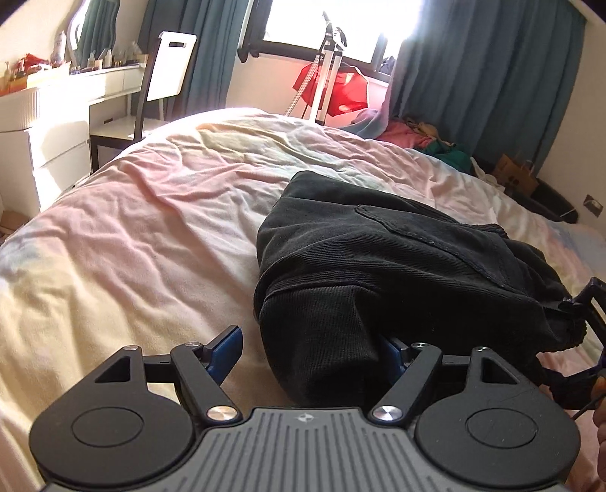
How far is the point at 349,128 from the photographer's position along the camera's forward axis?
1.421 metres

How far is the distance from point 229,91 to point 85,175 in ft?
3.562

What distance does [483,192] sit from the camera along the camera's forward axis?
2.367 ft

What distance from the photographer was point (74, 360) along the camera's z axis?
0.143 metres

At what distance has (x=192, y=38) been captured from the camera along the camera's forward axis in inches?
39.52

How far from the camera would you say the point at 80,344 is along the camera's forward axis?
0.504ft

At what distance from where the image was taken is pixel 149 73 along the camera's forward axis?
89.4cm

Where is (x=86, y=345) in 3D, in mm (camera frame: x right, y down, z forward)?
(-163, 61, 155)

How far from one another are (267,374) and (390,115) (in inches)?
62.59

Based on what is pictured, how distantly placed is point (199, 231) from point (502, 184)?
1.971 meters

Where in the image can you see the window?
(372,22)

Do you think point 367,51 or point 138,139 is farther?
point 367,51

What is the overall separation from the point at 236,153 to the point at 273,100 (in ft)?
4.632

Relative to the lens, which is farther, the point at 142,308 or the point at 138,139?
the point at 138,139

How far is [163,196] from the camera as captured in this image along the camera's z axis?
0.305 metres

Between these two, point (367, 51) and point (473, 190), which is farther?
point (367, 51)

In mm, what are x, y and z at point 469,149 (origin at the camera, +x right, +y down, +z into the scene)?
(1119, -783, 1592)

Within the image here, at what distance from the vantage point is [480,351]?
85 millimetres
